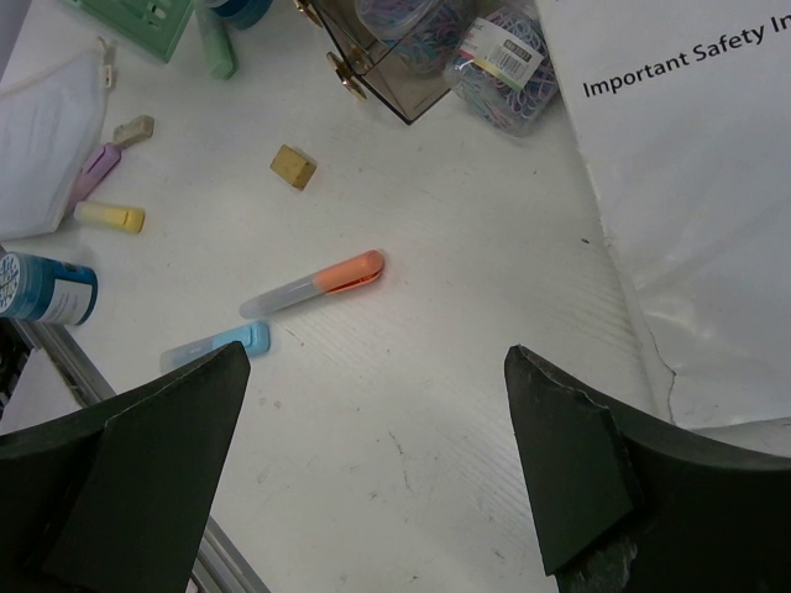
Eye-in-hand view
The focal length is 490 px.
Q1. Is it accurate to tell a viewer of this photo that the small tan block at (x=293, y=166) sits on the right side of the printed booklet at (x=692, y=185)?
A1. no

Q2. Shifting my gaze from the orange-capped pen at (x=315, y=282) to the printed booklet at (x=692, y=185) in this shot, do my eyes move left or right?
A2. right

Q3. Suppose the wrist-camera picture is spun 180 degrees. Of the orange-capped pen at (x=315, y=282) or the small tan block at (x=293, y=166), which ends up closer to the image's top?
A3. the orange-capped pen

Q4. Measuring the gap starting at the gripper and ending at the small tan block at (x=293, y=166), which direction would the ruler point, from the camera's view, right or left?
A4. left

